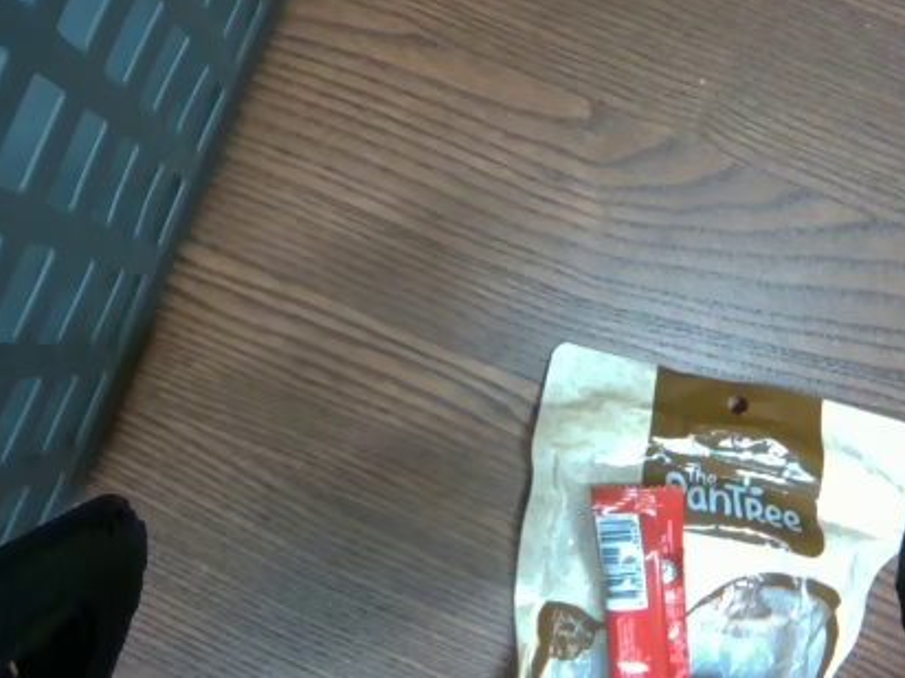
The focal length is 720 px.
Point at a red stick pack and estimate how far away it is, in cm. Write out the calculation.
Pixel: (635, 510)
Edges: (607, 583), (682, 581)
Apparent size = sqrt((682 - 607)^2 + (583 - 581)^2) = 75 px
True size ≈ 2.7 cm
Depth = focal length * true size / apparent size = 720 * 2.7 / 75 = 25.9 cm
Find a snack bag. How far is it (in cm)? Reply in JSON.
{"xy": [794, 468], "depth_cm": 27.7}
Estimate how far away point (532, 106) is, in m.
0.310
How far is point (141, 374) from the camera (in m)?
0.290
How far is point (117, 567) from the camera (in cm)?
8.7
